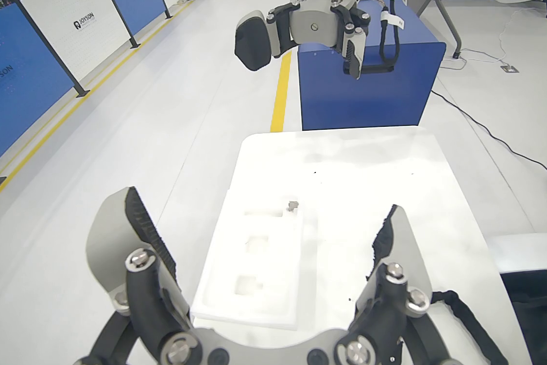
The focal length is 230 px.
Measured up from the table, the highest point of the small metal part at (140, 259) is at 0.416 meters.
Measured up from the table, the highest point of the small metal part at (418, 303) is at 0.395 meters.
